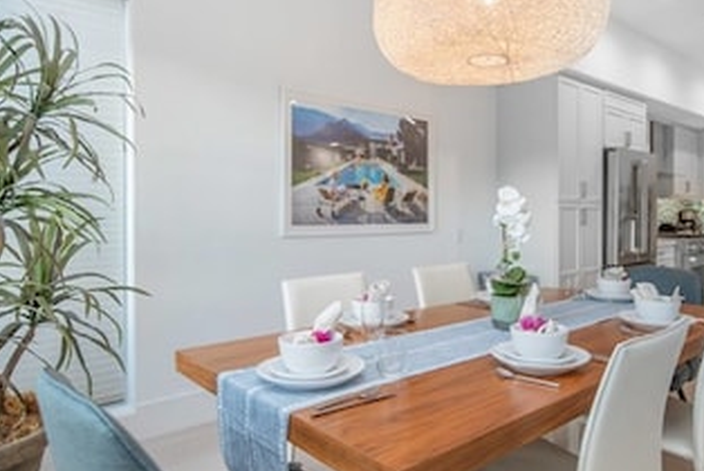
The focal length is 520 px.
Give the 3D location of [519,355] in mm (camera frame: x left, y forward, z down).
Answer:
(-497, 1498, 344)

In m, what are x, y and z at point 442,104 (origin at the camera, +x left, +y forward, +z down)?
(-0.73, 3.96, -1.03)

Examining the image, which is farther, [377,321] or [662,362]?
[377,321]

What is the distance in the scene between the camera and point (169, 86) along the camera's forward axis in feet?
9.23

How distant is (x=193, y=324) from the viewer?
2.97 m

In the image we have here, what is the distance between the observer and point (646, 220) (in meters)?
4.72

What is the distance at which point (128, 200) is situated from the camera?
274 cm

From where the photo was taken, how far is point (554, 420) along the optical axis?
1.24 metres

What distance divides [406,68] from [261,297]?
162 cm

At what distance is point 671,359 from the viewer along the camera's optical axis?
1270 mm

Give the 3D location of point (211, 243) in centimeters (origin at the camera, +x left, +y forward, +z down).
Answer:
(74, 301, 3)

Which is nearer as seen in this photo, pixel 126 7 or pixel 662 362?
pixel 662 362

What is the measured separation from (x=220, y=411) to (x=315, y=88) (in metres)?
2.31

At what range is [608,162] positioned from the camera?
174 inches

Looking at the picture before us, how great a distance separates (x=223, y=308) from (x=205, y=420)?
61cm

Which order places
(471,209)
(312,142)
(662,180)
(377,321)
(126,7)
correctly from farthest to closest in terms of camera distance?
(662,180)
(471,209)
(312,142)
(126,7)
(377,321)

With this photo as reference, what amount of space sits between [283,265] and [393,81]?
4.93 feet

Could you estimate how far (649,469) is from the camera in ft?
4.35

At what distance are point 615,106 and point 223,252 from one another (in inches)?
146

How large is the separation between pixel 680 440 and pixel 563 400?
77cm

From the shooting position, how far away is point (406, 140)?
12.3 ft

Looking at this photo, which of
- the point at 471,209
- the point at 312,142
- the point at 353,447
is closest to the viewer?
the point at 353,447

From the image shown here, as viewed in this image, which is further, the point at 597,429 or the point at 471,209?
the point at 471,209
